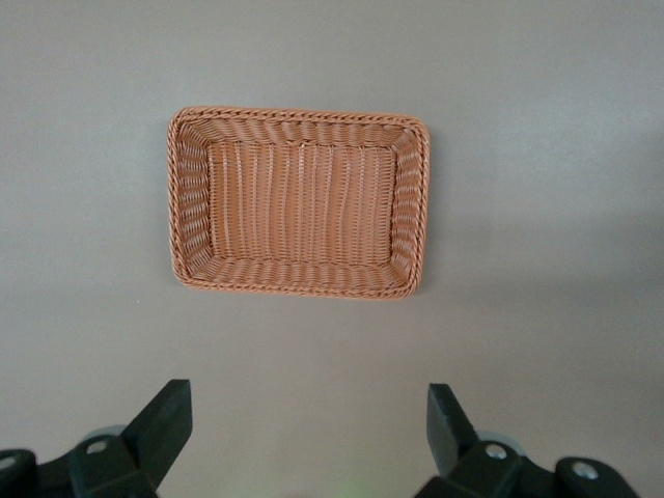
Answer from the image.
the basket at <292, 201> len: 0.344 m.
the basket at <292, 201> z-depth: 0.597 m.
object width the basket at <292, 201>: 0.244 m.
